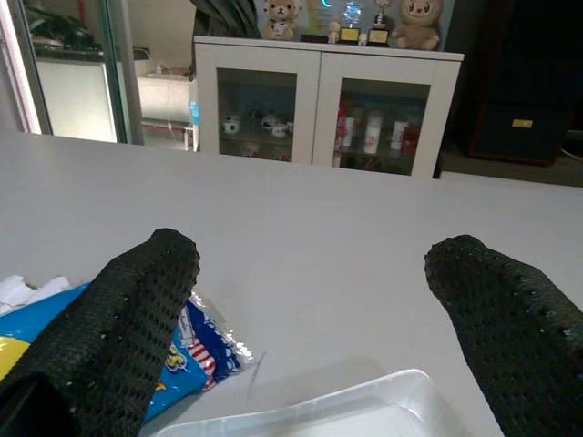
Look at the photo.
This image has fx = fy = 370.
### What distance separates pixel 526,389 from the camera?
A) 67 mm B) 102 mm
A) 67 mm

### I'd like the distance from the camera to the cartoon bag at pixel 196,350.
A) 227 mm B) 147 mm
A) 227 mm

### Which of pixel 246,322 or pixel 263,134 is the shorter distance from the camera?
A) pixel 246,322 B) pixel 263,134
A) pixel 246,322

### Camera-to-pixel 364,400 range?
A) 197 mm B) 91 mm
A) 197 mm

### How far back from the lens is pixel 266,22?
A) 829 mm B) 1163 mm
B) 1163 mm

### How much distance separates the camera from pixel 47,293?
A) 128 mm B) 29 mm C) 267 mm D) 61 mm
C) 267 mm

